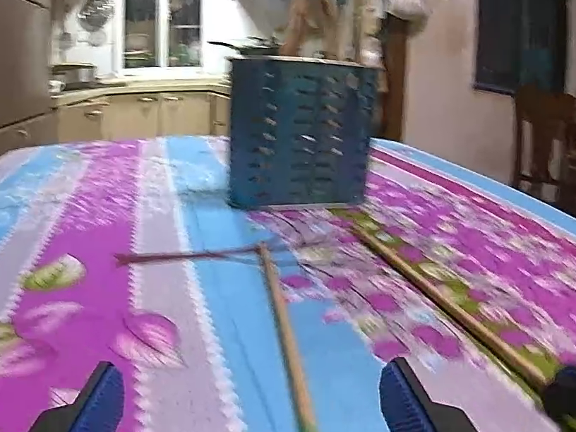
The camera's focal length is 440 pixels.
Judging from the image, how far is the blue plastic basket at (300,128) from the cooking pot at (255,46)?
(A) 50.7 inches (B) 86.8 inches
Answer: B
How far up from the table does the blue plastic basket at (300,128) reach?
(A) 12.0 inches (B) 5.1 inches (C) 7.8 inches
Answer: B
